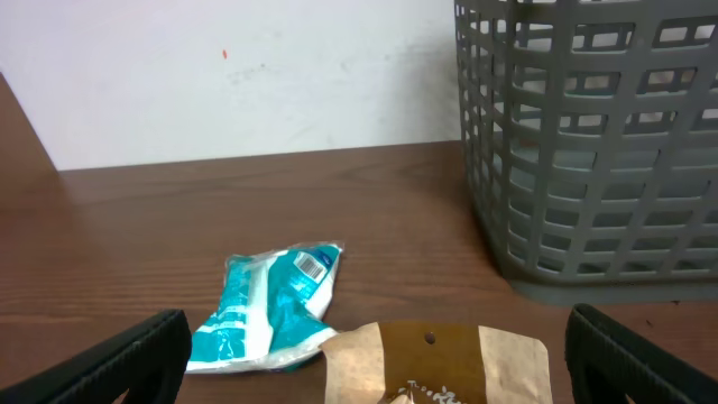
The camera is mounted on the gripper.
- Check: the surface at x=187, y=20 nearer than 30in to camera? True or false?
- True
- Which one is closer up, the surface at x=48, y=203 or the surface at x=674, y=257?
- The surface at x=674, y=257 is nearer the lens.
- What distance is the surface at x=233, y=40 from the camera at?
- It's 21.3in away.
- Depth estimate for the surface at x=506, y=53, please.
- Maybe 8.6in.
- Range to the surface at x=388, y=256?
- It's roughly 14.7in from the lens.
